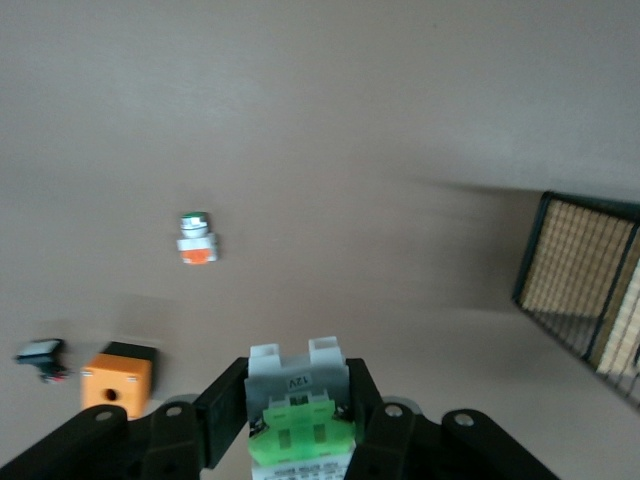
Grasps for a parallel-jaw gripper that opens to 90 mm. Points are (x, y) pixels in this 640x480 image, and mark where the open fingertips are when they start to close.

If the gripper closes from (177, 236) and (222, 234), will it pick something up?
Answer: Yes

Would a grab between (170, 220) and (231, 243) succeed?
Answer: Yes

